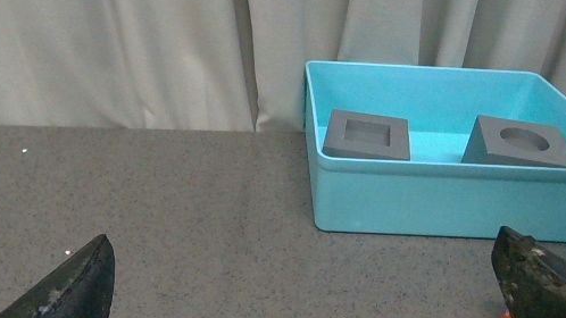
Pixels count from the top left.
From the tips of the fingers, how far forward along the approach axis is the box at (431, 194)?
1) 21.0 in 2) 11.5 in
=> 2
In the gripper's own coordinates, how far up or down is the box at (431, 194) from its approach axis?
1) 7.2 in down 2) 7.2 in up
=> 1
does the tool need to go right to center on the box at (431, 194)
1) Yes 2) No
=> 1
